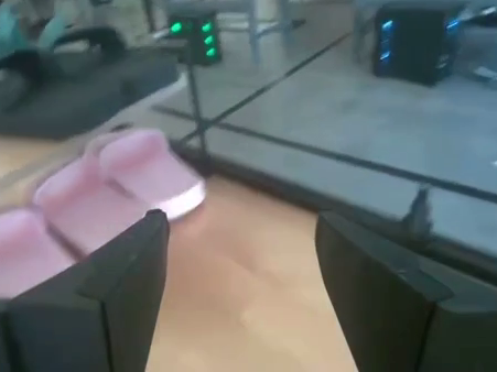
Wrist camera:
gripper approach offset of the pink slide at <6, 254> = 247 mm.
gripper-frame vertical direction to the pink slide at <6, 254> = Down.
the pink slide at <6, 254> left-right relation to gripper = Left.
